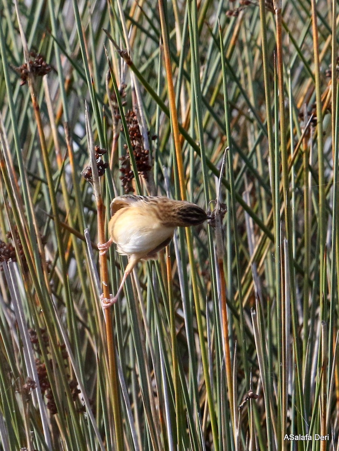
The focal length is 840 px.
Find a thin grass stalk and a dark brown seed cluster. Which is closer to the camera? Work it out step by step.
Thin grass stalk: pixel (234, 220), depth ≈ 56.1 cm
Dark brown seed cluster: pixel (44, 374), depth ≈ 64.8 cm
Compare the depths: 56.1 < 64.8
Closer: thin grass stalk
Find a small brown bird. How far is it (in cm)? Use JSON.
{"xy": [146, 228], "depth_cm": 55.2}
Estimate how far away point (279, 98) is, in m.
0.546
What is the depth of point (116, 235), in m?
0.567
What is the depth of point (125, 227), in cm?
56.1
